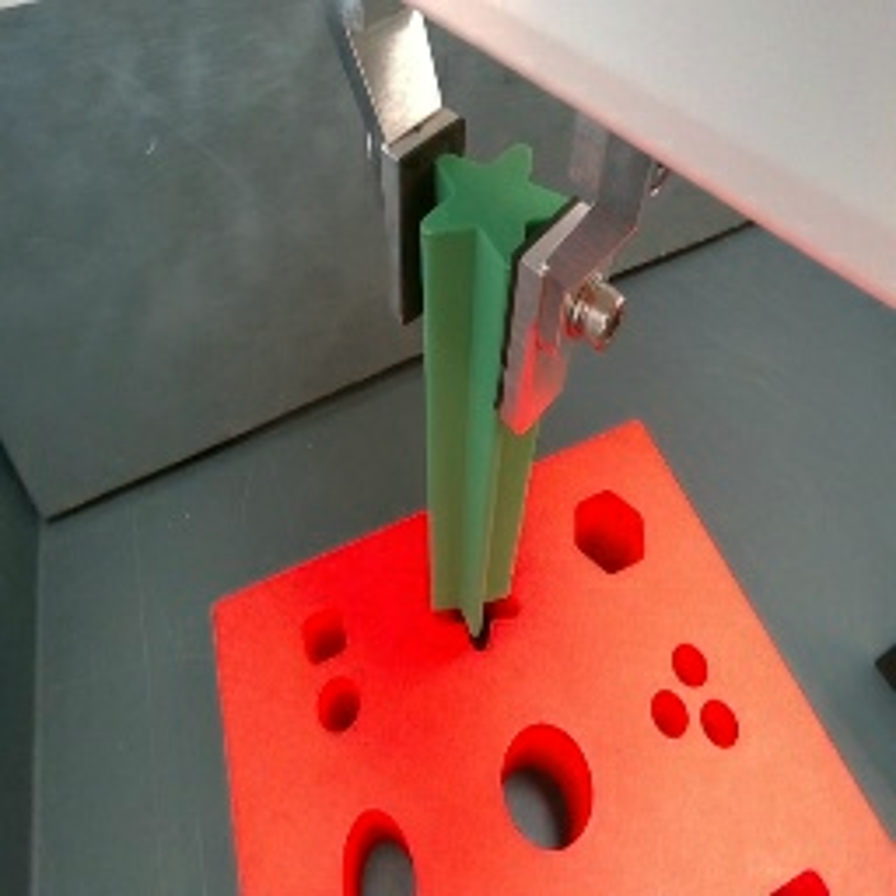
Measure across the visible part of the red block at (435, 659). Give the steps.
True span ≈ 24.5 cm
Edge pixels: (218, 659), (778, 659)
Apparent span = 778 - 218 = 560 px
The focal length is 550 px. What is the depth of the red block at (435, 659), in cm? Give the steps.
Depth = focal length · true span / apparent span = 550 · 24.5 / 560 = 24.1 cm
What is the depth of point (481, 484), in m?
0.168
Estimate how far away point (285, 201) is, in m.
0.348
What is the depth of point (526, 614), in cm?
25.0
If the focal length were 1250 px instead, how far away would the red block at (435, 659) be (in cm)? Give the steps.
Depth = focal length · true span / apparent span = 1250 · 24.5 / 560 = 54.7 cm
